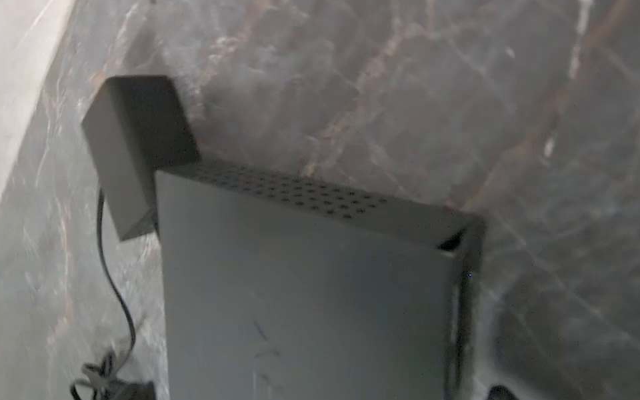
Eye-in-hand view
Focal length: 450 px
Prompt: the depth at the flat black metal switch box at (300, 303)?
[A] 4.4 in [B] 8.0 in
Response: A

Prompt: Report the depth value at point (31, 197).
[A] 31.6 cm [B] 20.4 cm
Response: A

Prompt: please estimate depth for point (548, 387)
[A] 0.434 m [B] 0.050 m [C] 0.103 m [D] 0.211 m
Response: C

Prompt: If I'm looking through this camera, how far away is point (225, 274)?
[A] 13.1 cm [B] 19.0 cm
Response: A

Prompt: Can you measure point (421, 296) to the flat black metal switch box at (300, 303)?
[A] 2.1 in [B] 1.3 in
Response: B

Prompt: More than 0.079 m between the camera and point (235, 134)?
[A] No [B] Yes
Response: B

